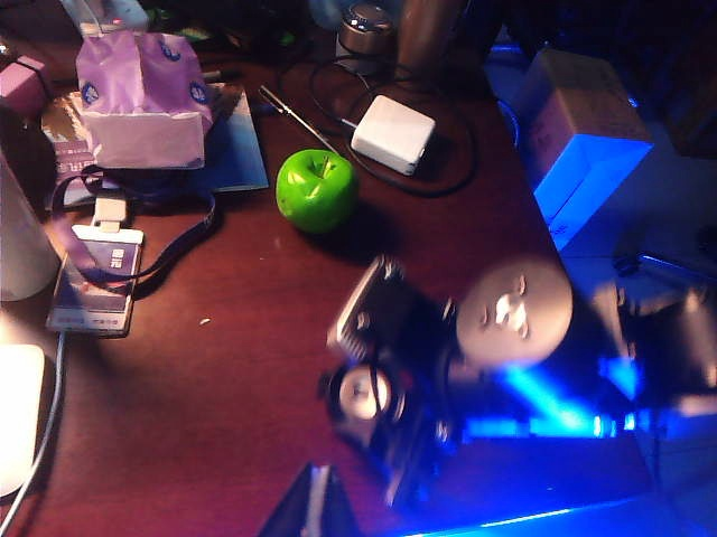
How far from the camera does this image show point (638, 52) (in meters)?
2.01

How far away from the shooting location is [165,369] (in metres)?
0.42

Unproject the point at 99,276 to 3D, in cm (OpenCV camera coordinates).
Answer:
(-23.2, 0.6, 44.1)

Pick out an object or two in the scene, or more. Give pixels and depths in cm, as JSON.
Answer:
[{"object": "green apple", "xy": [316, 190], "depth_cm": 46.4}, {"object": "white charger", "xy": [392, 133], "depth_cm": 57.6}, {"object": "lanyard badge", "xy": [95, 281], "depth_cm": 44.0}, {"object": "purple tissue pack", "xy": [140, 101], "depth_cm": 44.2}]

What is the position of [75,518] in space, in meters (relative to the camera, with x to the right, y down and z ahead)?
(-0.204, 0.174, 0.355)

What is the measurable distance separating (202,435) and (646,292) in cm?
147.9

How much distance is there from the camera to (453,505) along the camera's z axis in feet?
1.33

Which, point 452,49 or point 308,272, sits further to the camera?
point 452,49

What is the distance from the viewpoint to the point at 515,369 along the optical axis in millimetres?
234

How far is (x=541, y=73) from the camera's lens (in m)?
0.71

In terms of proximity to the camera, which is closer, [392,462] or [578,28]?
[392,462]

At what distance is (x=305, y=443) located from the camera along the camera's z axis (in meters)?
0.41

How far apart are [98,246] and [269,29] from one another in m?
0.35

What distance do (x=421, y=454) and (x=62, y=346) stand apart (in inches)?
11.87

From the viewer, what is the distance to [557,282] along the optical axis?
9.36 inches

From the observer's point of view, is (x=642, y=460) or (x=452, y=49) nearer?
(x=642, y=460)

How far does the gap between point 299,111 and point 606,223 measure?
1.34 m

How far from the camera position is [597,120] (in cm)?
66.2
